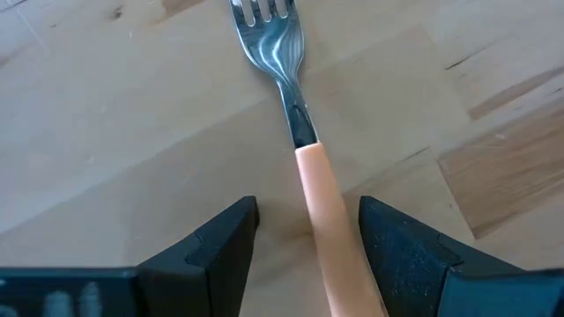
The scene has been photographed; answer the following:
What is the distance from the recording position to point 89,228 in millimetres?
102

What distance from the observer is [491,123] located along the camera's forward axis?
0.11m

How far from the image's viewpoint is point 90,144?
10.2 centimetres

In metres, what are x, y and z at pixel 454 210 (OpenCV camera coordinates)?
(0.067, 0.020, 0.111)

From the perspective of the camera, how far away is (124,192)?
0.338 feet

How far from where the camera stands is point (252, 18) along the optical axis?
0.10 meters

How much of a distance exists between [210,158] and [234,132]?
0.01 meters

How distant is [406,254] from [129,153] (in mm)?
96

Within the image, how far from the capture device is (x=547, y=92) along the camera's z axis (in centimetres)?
11.3

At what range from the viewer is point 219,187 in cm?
10.5

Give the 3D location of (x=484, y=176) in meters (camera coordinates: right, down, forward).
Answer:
(0.079, 0.006, 0.112)

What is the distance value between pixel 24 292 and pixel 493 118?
14.2 centimetres

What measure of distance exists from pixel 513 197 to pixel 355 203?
0.06 meters

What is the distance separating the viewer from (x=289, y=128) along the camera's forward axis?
0.11m

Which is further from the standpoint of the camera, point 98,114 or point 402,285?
point 98,114

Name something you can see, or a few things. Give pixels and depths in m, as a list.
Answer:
- fork [300,141]: 0.106 m
